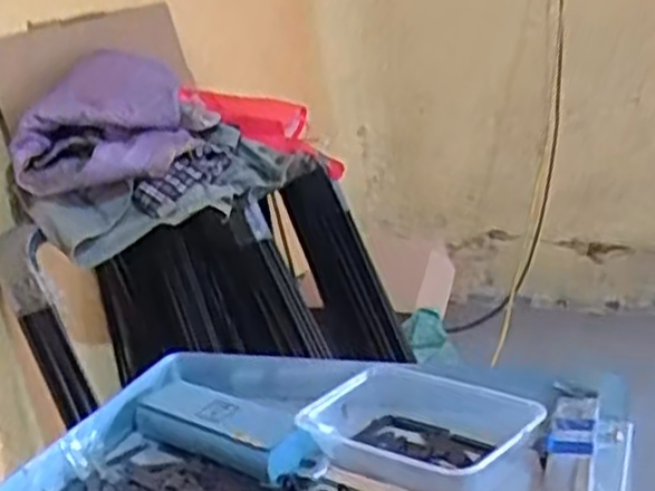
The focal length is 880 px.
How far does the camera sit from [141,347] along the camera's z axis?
1865 mm

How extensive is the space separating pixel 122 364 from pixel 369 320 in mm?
541

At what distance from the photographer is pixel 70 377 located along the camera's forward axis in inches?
59.80

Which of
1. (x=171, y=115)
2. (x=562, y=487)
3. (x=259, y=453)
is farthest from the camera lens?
(x=171, y=115)

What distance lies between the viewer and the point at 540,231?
2594mm

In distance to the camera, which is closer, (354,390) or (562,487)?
(562,487)

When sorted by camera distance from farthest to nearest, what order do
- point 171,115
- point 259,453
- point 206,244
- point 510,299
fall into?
point 510,299
point 206,244
point 171,115
point 259,453

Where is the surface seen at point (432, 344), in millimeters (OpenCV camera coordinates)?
(236, 222, 1986)

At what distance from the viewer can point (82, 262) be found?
1513 millimetres

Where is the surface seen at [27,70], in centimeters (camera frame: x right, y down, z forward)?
(-53.1, -30.9, 154.7)

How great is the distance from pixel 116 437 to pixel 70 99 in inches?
35.47

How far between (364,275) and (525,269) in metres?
0.99

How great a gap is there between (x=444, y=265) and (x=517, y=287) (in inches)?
18.80

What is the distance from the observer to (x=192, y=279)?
67.34 inches

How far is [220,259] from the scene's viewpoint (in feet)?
5.40

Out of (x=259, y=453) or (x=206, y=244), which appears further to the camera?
(x=206, y=244)

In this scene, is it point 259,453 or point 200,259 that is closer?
point 259,453

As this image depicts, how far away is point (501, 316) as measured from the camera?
2683mm

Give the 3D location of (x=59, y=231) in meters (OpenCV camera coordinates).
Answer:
(-0.449, -0.023, 1.465)

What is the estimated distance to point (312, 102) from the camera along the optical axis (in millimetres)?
2885

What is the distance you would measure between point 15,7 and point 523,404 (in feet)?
4.23

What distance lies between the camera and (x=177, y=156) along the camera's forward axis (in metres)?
1.48

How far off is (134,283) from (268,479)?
3.834 feet
